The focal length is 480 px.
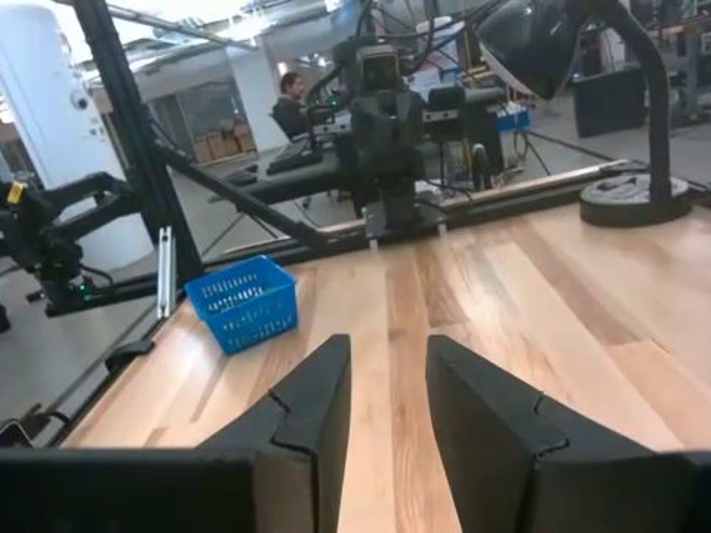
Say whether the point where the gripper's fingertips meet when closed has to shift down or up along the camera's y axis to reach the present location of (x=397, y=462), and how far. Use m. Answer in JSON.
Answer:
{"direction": "down", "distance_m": 0.116}

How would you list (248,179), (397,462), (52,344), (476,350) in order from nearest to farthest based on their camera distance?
(397,462) → (476,350) → (248,179) → (52,344)

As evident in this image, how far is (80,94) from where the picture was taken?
3353 mm

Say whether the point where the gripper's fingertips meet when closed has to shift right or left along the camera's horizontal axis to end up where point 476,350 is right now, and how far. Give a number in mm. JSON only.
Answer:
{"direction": "right", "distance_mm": 100}

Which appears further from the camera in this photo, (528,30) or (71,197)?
(71,197)

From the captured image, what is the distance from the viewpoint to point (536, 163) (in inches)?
137.45

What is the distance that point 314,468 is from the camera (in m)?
0.058

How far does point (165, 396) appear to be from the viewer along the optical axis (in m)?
0.487

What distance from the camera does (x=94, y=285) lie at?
855 millimetres

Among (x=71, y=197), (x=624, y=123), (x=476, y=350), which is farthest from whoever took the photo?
(x=624, y=123)

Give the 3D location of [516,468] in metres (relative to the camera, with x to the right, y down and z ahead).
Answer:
(0.021, 0.027, 0.064)

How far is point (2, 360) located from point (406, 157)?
10.832 feet

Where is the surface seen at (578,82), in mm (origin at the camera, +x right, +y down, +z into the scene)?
(1695, -1404, 3686)

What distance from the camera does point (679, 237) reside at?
53.9 centimetres

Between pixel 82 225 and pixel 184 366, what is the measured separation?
0.428 meters

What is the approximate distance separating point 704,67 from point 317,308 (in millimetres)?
4410

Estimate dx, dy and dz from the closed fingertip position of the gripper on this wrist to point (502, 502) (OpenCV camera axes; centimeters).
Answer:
(1.3, 1.4, -4.2)

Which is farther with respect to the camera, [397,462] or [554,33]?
[554,33]

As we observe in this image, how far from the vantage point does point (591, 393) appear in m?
0.347

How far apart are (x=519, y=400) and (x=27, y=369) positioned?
333.1cm

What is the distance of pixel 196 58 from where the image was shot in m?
4.146

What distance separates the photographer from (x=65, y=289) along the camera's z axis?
2.654 feet

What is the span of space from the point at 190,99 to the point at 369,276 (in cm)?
414.3

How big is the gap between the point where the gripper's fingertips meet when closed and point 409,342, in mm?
368

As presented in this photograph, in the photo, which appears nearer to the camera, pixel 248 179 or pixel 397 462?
pixel 397 462

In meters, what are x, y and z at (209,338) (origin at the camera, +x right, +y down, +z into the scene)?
(-0.181, 0.089, 0.591)

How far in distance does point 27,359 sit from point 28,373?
0.252 metres
